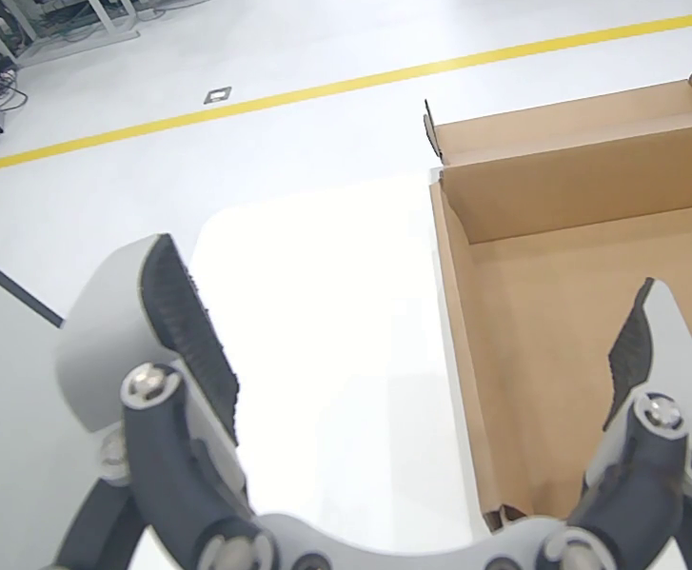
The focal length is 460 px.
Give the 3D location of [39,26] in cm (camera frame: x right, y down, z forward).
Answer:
(-233.7, -196.2, 352.6)

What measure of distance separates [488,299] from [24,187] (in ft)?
7.987

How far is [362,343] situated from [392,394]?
46 mm

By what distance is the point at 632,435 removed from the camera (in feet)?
0.249

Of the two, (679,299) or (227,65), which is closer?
(679,299)

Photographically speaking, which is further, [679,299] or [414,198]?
[414,198]

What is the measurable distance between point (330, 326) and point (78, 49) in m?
3.691

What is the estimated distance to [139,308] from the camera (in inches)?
3.56

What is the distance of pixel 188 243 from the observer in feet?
5.257

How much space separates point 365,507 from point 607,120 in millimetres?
468

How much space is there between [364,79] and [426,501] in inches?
78.21

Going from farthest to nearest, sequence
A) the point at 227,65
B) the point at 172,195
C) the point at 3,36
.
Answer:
the point at 3,36, the point at 227,65, the point at 172,195

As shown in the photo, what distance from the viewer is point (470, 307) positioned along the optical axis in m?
0.260

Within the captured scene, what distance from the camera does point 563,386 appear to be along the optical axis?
26.0 centimetres

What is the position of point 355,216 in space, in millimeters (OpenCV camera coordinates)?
(9, -62, 416)

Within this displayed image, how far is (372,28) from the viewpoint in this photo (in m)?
2.248

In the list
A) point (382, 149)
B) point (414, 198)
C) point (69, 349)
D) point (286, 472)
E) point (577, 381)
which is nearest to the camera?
point (69, 349)

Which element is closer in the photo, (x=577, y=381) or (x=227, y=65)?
(x=577, y=381)

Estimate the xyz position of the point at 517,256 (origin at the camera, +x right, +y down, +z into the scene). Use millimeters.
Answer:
(129, -21, 330)

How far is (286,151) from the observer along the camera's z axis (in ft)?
5.839

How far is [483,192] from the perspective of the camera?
0.323m

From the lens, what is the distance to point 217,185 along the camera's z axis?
1.767 m

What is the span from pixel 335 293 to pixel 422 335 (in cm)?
8.2
